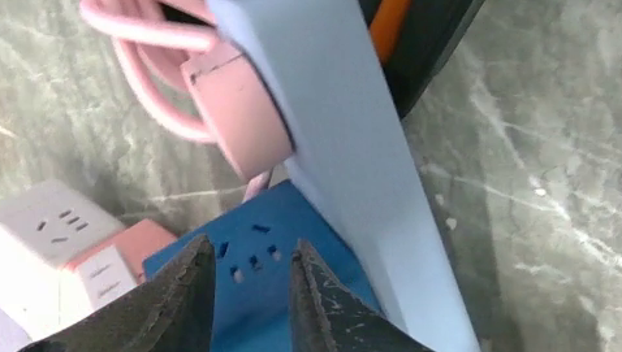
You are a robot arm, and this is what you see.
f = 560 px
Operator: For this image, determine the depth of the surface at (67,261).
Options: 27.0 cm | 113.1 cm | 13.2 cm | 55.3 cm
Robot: 27.0 cm
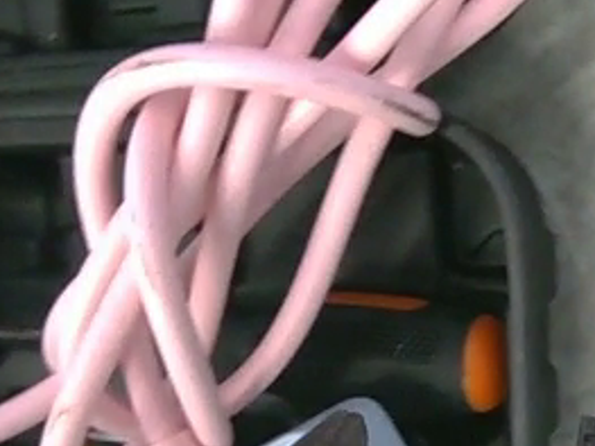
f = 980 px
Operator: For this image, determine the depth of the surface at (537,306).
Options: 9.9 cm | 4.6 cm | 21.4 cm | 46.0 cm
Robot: 21.4 cm
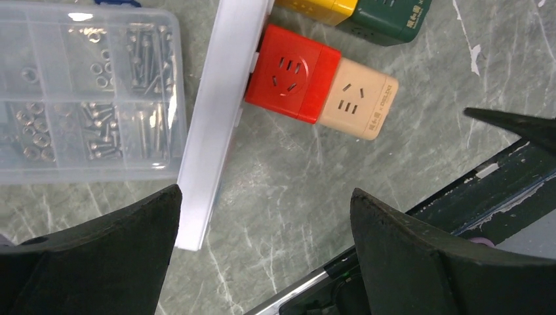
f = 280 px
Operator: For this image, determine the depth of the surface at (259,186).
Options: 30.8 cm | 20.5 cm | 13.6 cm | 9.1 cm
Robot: 30.8 cm
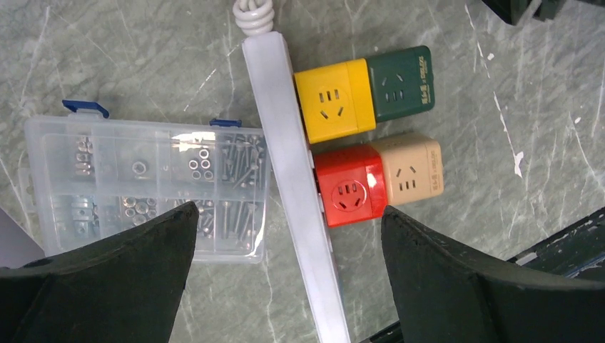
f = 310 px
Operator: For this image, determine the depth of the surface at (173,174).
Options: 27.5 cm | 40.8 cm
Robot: 27.5 cm
